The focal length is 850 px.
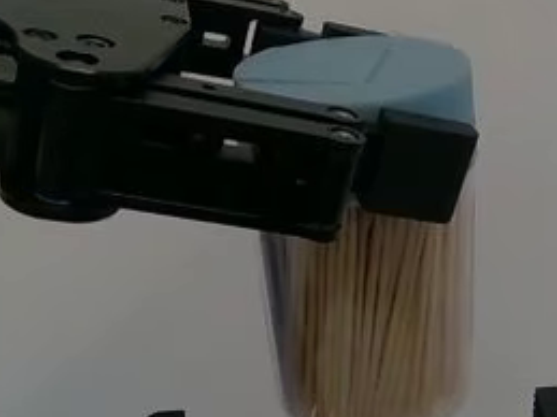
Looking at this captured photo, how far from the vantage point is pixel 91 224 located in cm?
55.8

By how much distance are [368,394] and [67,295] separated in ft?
1.348

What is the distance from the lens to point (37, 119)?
0.422 ft

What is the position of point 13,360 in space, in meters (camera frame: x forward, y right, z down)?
(0.582, -0.174, 0.099)

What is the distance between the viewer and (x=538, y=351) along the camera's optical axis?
428 millimetres

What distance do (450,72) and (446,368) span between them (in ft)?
0.220

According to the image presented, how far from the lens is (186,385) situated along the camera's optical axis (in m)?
0.521

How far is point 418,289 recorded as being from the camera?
173 millimetres

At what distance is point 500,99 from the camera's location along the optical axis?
44.3 cm

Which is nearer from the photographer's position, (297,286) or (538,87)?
(297,286)

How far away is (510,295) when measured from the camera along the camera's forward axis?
436 millimetres

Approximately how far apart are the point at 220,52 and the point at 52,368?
41.7 centimetres

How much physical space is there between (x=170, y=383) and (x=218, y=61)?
361 millimetres

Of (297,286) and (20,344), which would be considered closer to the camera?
(297,286)

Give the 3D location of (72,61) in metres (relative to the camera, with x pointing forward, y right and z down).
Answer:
(0.126, -0.030, -0.022)

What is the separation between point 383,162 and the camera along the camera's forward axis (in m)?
0.147

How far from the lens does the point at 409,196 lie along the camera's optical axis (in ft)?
0.492

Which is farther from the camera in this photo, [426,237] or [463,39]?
[463,39]

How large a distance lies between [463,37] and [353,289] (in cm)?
31.6

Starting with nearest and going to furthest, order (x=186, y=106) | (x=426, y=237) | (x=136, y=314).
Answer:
(x=186, y=106), (x=426, y=237), (x=136, y=314)

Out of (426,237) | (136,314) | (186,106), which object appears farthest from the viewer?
(136,314)

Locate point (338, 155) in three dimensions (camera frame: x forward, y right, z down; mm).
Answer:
(132, 10, -8)

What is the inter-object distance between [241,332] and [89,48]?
38.7 cm
